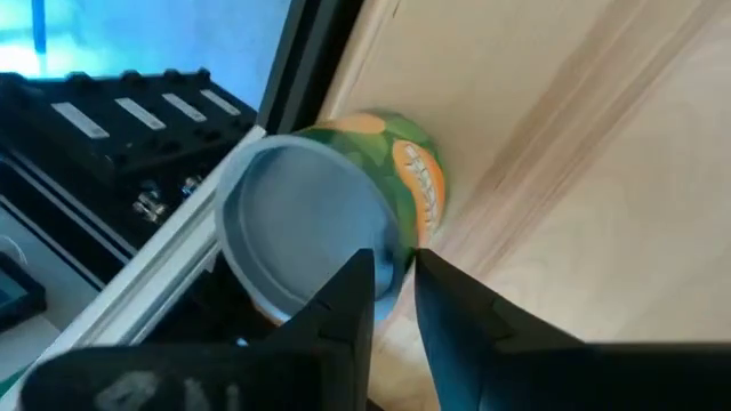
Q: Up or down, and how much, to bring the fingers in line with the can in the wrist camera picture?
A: 2.0cm up
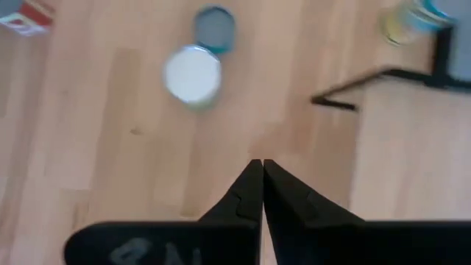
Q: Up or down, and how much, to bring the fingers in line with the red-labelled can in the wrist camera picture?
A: 8.5cm up
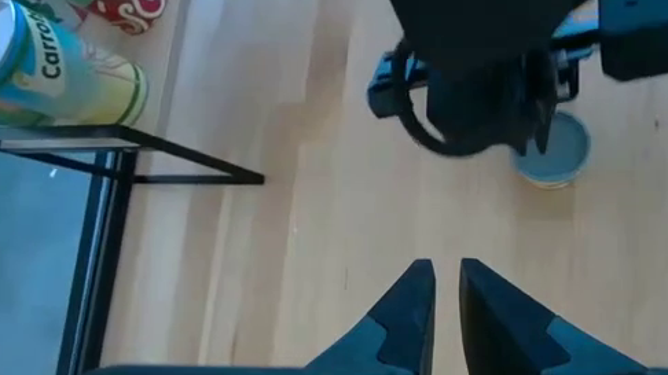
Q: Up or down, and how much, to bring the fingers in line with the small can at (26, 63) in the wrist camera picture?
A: 4.2cm up
